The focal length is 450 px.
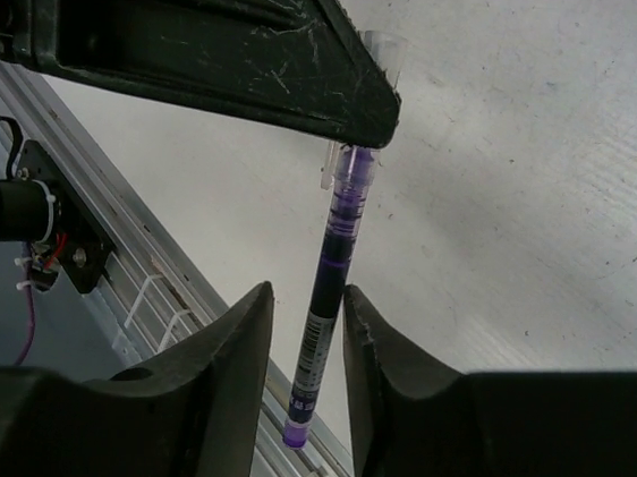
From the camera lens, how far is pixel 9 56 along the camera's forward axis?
0.105 metres

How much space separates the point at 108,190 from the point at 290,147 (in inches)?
9.28

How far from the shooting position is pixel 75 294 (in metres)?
0.465

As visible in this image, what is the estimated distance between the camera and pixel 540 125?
21.4 centimetres

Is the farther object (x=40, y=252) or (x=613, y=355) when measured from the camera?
(x=40, y=252)

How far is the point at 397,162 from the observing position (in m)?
0.257

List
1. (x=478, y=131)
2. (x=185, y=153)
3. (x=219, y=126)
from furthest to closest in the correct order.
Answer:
(x=185, y=153) > (x=219, y=126) > (x=478, y=131)

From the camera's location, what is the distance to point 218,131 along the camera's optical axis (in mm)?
341

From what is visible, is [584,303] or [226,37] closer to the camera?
[226,37]

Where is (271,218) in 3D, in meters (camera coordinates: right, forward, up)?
(-0.033, 0.312, 0.014)

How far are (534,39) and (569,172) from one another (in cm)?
6.8

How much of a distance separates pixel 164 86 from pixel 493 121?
178 mm

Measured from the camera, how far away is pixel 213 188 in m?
0.344

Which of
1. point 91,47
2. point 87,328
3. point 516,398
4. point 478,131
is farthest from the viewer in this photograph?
point 87,328

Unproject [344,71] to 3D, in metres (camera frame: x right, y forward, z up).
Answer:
(0.006, 0.106, 0.040)

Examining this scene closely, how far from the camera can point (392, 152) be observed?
0.258 meters

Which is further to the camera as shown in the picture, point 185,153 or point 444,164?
point 185,153

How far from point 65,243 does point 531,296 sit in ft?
1.426

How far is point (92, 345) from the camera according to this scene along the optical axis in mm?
448

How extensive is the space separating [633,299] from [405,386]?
0.585 feet

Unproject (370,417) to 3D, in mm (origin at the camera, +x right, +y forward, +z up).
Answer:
(8, 67, -27)

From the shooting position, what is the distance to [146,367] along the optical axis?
80 millimetres

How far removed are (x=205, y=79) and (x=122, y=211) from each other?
1.174ft
